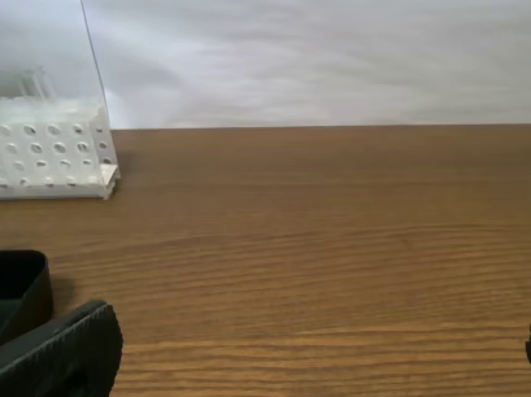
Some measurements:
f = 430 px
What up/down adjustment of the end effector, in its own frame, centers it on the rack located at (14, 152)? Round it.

8 cm down.

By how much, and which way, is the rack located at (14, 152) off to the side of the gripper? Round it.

31 cm left.

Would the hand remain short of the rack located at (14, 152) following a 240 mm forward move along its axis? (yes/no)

Yes.

